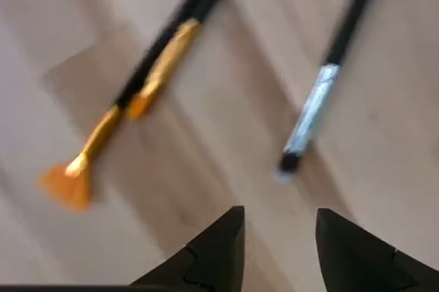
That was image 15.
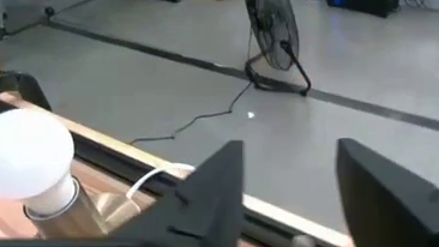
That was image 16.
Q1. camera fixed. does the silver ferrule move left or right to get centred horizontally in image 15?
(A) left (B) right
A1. (A) left

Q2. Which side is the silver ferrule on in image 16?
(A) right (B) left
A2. (B) left

